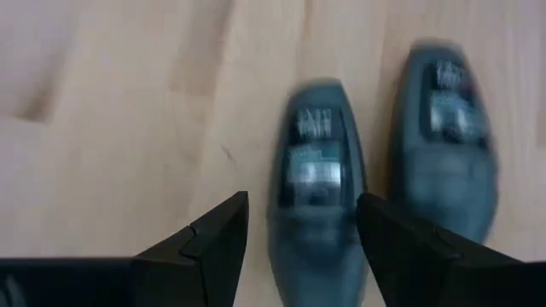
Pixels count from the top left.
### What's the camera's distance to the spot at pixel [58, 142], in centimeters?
The distance between the lens and the spot at pixel [58, 142] is 16.2 centimeters.

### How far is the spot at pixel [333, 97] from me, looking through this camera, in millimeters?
From the lens, the spot at pixel [333, 97] is about 137 millimeters away.

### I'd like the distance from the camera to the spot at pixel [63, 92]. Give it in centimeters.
Seen from the camera, the spot at pixel [63, 92] lies at a depth of 16.7 centimeters.

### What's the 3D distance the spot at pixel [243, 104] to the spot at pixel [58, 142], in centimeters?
The direct distance between the spot at pixel [243, 104] and the spot at pixel [58, 142] works out to 11.2 centimeters.

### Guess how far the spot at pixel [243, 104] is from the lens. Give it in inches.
From where the picture was taken, the spot at pixel [243, 104] is about 6.4 inches away.

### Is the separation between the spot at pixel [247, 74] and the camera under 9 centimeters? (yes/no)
No

